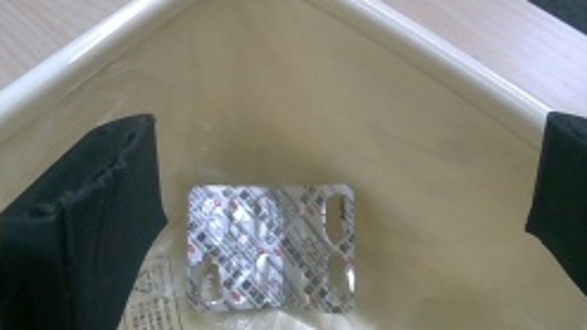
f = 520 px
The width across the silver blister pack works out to 3 inches.
